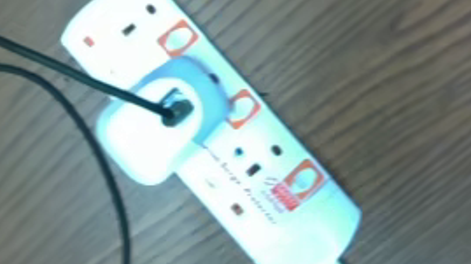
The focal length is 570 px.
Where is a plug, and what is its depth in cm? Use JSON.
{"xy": [149, 142], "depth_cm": 30.2}
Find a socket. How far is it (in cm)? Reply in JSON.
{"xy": [265, 187], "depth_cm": 32.5}
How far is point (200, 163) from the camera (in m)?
0.33
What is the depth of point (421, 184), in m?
0.34
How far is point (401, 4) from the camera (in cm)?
33.1
